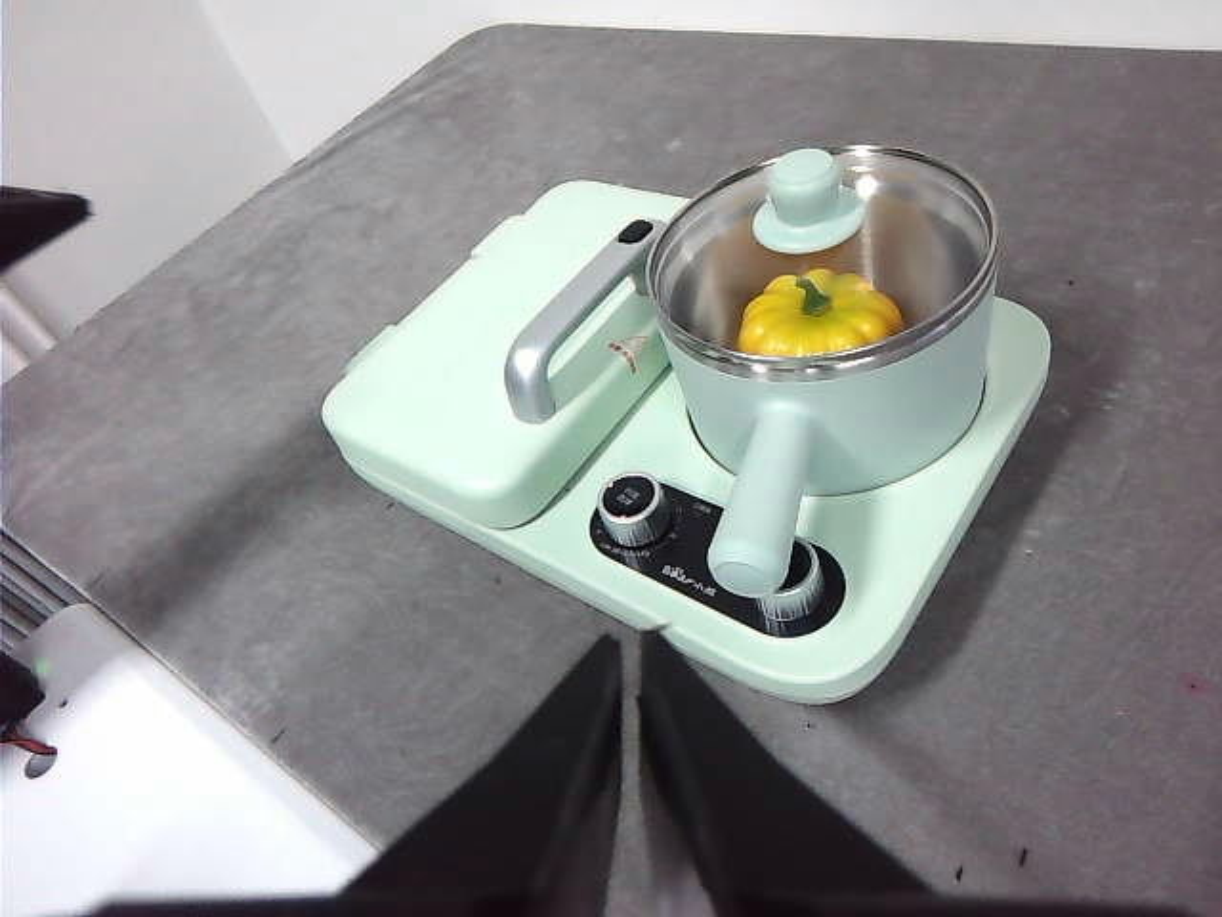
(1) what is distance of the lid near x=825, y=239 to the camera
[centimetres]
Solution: 37.5
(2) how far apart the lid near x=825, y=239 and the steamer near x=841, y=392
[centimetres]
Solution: 6.9
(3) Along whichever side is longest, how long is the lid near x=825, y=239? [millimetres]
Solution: 153
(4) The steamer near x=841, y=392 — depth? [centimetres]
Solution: 36.0
